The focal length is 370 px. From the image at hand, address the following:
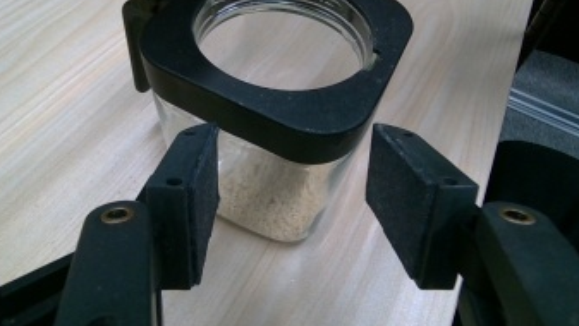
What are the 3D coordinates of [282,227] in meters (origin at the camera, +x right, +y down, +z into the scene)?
(-0.003, 0.025, 0.147)

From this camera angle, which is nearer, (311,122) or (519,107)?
(311,122)

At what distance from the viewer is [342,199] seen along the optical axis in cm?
18.0

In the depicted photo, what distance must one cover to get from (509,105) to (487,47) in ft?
3.544

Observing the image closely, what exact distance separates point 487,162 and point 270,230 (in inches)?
5.02

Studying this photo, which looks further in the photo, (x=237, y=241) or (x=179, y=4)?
(x=237, y=241)

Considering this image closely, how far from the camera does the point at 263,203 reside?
0.134m

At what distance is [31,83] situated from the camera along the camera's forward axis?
0.198 meters

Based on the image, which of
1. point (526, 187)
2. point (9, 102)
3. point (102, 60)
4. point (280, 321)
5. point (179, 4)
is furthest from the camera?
point (526, 187)

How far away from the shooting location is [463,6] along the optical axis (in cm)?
28.8

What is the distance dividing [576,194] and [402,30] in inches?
9.18

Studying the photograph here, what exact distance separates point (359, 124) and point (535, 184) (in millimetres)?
244

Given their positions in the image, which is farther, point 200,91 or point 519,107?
point 519,107

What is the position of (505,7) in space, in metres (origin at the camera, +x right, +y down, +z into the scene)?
(0.167, -0.121, 0.293)

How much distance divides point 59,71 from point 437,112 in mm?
220

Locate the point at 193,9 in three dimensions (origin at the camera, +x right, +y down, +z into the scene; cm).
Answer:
(-3.1, -5.0, 11.9)

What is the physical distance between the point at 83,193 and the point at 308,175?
114mm

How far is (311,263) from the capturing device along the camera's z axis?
6.36 inches

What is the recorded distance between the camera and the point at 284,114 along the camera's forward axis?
98mm

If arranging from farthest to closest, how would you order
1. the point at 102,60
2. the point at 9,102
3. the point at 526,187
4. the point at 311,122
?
the point at 526,187 > the point at 102,60 > the point at 9,102 > the point at 311,122

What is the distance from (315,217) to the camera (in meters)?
0.154

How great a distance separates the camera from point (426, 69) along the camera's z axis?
0.792 feet

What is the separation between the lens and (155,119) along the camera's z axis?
194 millimetres
